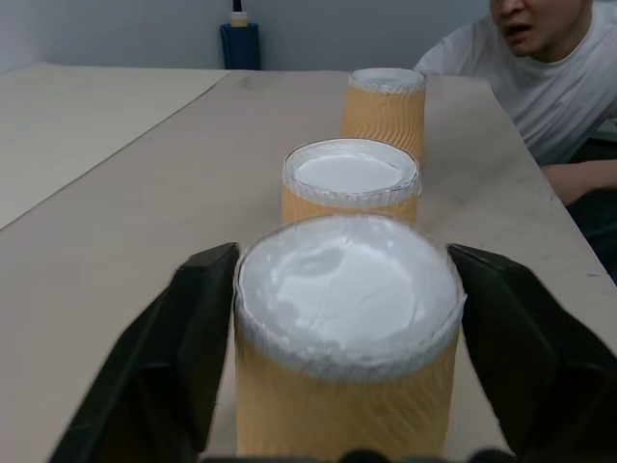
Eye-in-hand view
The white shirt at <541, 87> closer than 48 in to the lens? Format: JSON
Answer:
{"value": true}
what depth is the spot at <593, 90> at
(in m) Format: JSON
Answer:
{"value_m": 0.750}
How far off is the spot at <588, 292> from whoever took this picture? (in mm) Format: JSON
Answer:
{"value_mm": 202}
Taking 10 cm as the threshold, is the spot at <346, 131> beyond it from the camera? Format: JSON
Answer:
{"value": true}
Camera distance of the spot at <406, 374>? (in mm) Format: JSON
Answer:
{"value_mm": 71}
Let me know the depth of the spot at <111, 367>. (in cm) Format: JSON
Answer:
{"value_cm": 6.4}
